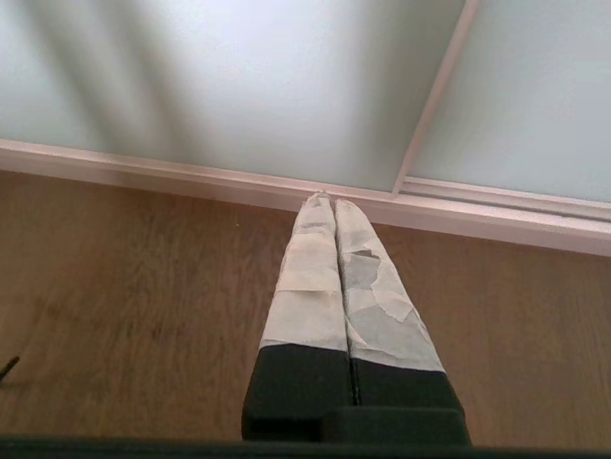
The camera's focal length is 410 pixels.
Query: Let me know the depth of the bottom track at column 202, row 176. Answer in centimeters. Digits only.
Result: 79.1
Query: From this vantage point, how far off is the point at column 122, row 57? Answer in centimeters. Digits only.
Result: 56.7
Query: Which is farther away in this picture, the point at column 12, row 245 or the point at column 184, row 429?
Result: point at column 12, row 245
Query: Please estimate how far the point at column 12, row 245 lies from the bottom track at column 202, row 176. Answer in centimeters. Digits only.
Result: 40.3
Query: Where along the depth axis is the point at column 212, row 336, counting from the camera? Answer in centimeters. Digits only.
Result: 72.5
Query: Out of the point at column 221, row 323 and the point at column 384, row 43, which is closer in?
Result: point at column 384, row 43
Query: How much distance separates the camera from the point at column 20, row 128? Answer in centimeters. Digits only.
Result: 75.7
